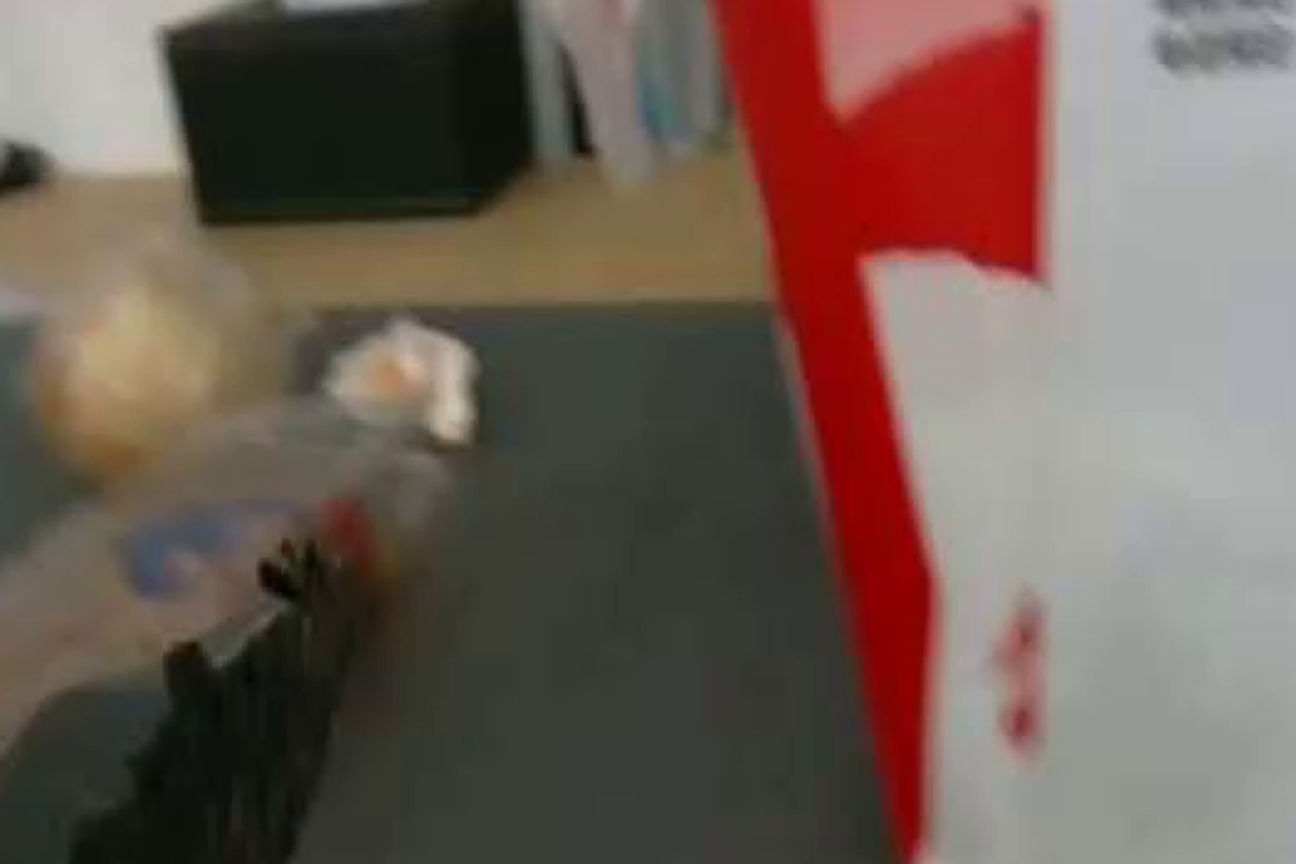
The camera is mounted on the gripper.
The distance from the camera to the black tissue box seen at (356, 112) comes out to 30.0 inches.
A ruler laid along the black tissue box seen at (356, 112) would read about 8.9 inches.
